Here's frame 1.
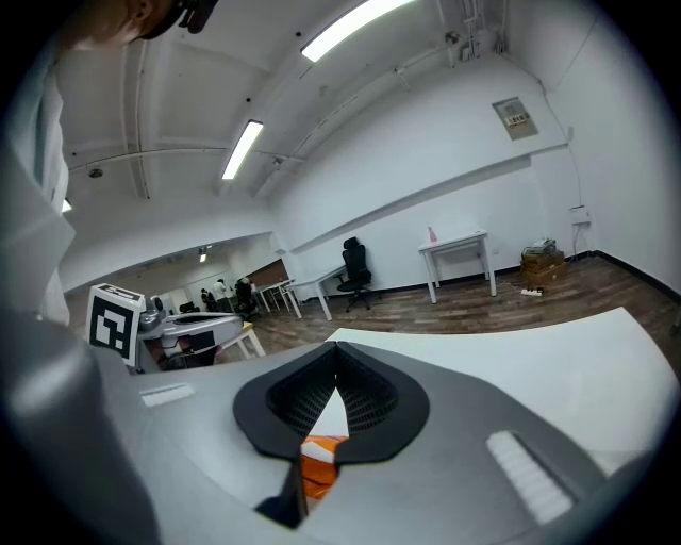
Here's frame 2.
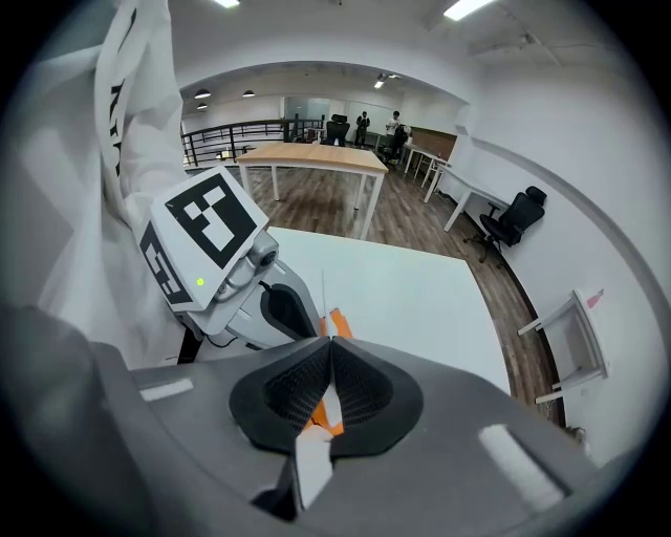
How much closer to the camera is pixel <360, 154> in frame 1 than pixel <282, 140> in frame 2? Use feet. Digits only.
2.8
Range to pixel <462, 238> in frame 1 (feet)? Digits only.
4.4
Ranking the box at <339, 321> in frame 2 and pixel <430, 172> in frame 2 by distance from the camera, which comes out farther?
pixel <430, 172> in frame 2
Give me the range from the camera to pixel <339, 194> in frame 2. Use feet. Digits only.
7.1
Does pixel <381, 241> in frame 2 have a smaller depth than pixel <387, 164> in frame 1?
yes
